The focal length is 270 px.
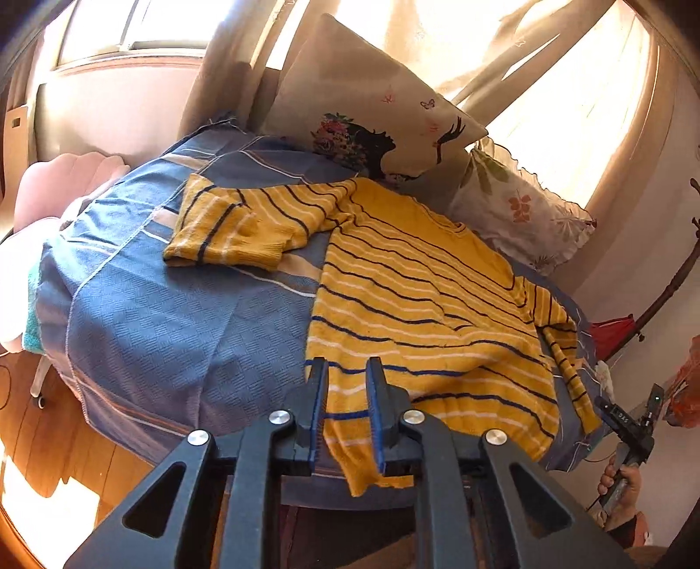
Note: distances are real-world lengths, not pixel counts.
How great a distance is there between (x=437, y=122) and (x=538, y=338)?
1.484ft

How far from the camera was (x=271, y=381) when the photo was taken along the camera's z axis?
18.9cm

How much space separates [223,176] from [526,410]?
1.703 feet

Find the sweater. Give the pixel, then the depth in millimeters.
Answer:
(415, 307), 308 millimeters

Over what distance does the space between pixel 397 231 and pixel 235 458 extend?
40.6 cm

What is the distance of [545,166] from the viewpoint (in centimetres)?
50.1

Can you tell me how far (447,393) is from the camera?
0.761ft

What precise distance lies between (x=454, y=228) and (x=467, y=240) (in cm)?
3.7

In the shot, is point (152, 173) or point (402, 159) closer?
point (152, 173)

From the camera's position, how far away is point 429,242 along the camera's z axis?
44.6 cm

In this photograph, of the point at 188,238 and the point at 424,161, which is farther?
the point at 424,161

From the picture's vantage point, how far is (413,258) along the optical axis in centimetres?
38.5

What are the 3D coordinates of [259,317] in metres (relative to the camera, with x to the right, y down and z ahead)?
(-0.077, 0.022, 0.223)

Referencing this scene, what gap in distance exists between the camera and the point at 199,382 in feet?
0.545

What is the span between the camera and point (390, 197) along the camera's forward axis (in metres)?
0.489

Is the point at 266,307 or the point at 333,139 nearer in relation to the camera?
the point at 266,307

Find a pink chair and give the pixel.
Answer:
(57,184)

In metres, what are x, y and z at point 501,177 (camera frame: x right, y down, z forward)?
(0.351, -0.264, 0.500)

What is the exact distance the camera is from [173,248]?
0.659 ft
